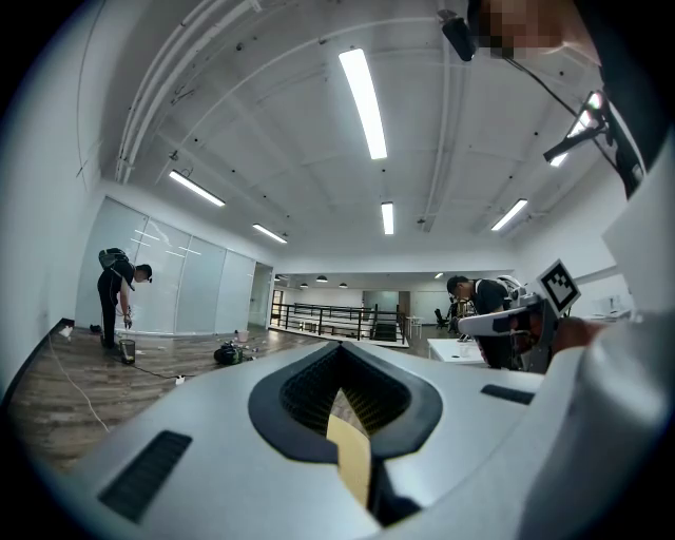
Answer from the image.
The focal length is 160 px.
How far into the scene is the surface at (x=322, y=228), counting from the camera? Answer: 537 cm
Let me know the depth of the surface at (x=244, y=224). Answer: 446 cm
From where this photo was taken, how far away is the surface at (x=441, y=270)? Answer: 417 cm
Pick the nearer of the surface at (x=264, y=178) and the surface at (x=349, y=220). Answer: The surface at (x=264, y=178)
